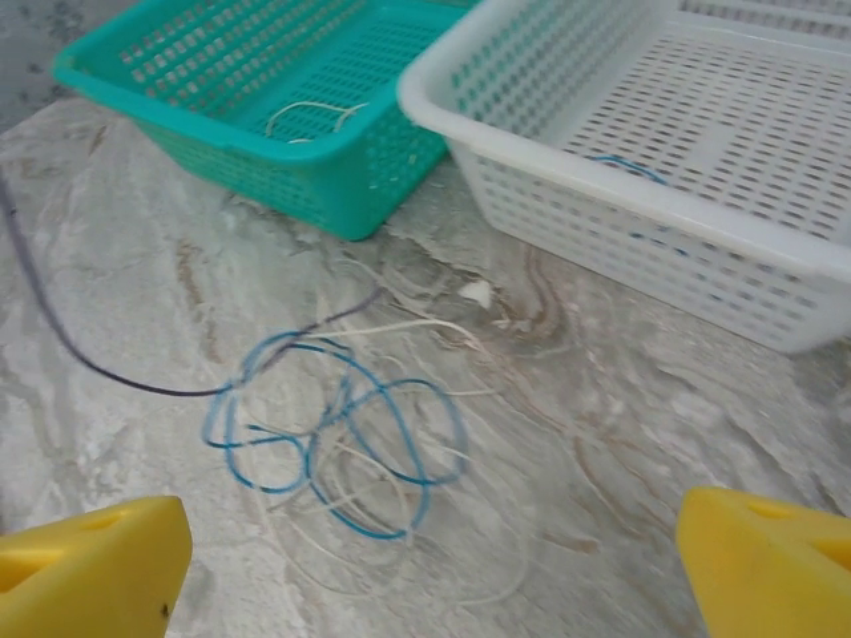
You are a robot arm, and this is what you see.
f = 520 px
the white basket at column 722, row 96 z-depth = 15 inches
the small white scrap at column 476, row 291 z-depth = 12 inches
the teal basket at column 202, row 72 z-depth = 17 inches
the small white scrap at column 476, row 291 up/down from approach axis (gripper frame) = Down 2 inches
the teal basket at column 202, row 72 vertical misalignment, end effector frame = Up 3 inches
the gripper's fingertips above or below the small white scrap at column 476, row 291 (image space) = Below
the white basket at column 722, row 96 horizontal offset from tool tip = Right 9 inches
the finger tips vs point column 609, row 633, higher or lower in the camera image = Higher
